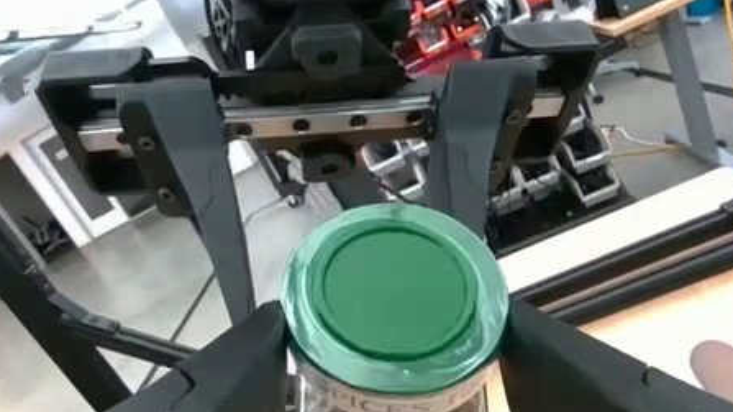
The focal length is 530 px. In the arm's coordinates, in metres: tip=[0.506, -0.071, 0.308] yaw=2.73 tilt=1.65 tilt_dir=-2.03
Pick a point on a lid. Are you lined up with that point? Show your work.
Lid: at (391, 297)
Spot straight below the gripper: (391, 321)
Offset right in the picture ≈ 0.003 m
Offset up in the picture ≈ -0.007 m, ignoring height (the point only appears above the landing spot because of the viewpoint)
Picture right, in the arm's axes = (cos(yaw), sin(yaw)) = (cos(2.73), sin(2.73)) = (-0.916, 0.400)
Picture up, in the arm's axes = (-sin(yaw), cos(yaw)) = (-0.400, -0.916)
Move = offset right * picture right + offset up * picture up = 0.003 * (-0.916, 0.400) + (-0.007) * (-0.400, -0.916) = (0.000, 0.008) m
Target = tip + move = (0.506, -0.071) + (0.000, 0.008) = (0.506, -0.063) m
Distance to move = sqrt(0.000^2 + 0.008^2) = 0.008 m
Lined up (within 0.02 m)? 0.008 < 0.02, so yes
